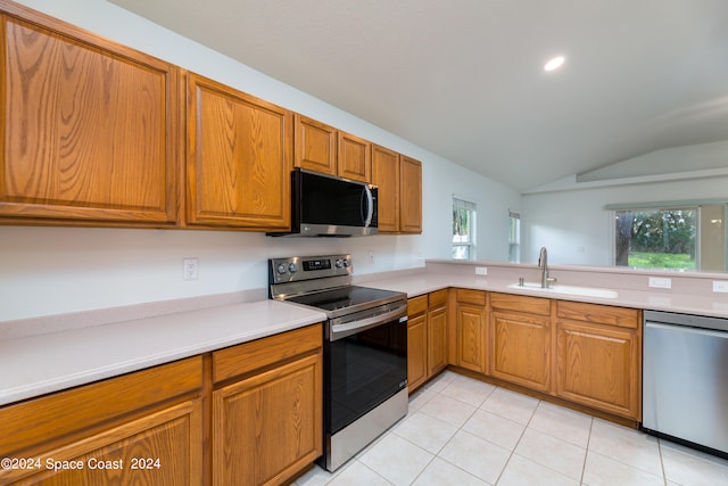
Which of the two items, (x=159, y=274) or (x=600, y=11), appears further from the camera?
(x=600, y=11)

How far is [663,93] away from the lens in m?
3.05

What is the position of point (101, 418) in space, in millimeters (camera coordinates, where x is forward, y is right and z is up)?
(929, -831, -555)

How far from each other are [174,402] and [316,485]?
36.1 inches

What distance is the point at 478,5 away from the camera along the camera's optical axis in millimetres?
1668

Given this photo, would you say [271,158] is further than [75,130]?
Yes

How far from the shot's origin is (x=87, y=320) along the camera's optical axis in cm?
134

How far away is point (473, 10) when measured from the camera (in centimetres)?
170

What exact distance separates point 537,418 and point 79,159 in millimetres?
2987

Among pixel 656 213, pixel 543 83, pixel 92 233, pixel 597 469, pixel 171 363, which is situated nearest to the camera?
pixel 171 363

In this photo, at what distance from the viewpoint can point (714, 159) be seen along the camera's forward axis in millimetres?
4828

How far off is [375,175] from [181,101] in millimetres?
1468

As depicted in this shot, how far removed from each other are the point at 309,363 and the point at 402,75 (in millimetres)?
2082

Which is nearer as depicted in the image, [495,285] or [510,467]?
[510,467]

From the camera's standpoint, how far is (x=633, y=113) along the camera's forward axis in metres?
3.44

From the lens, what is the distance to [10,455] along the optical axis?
80cm

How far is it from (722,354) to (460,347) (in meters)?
1.58

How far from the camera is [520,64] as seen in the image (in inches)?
88.3

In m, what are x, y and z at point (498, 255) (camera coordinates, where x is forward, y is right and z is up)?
(5.59, 2.57, -0.24)

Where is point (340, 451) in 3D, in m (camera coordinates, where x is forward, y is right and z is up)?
(1.63, -0.13, -1.16)

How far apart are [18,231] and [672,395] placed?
11.5 feet

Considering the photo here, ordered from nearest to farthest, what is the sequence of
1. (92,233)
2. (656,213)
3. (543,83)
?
(92,233), (543,83), (656,213)

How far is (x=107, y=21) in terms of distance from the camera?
141 centimetres
